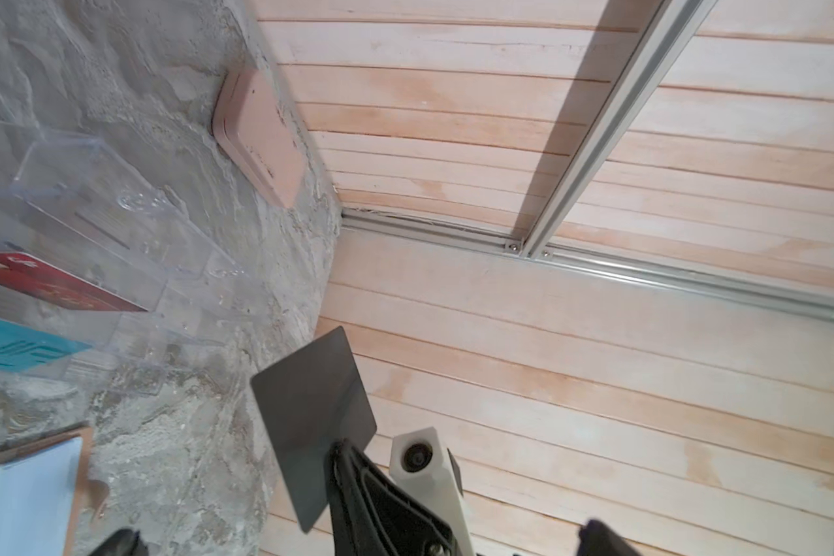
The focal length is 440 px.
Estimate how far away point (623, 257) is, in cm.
81.7
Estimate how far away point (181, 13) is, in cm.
33.6
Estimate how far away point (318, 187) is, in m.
0.700
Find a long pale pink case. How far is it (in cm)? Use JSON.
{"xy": [255, 138], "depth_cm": 42.1}
